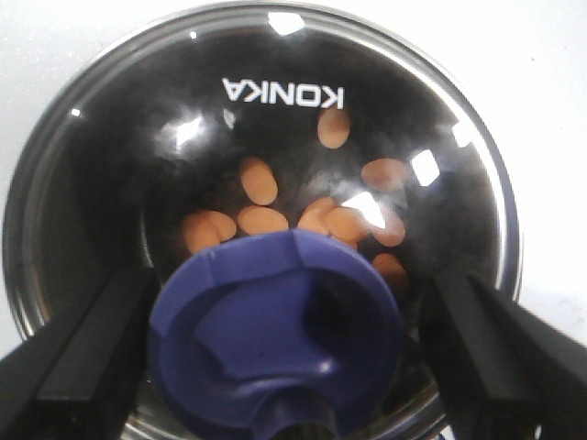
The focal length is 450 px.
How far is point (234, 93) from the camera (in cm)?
16.0
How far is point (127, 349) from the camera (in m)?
0.087
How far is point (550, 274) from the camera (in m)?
0.249
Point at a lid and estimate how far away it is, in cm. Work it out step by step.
Location: (241, 75)
Edge pixels: (36, 128), (518, 277)
Apparent span = sqrt((518 - 36)**2 + (277 - 128)**2) = 505 px
Actual span ~ 17.4 cm
Depth = focal length * actual span / apparent span = 450 * 17.4 / 505 = 15.5 cm
